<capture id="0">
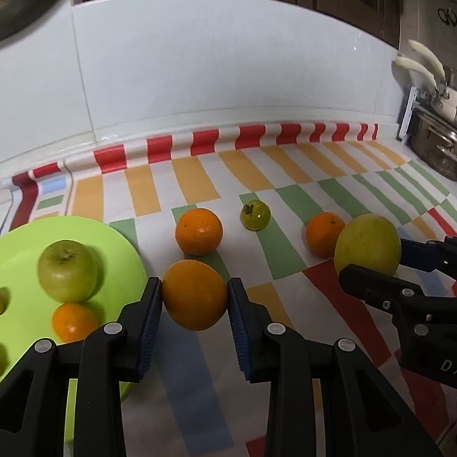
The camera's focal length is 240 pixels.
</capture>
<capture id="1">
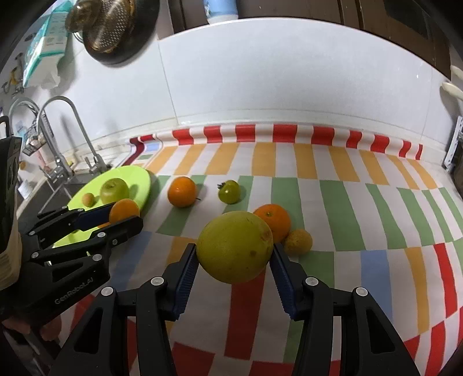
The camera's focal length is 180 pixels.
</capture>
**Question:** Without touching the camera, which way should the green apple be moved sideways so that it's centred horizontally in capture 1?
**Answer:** right

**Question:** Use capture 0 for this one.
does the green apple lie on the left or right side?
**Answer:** left

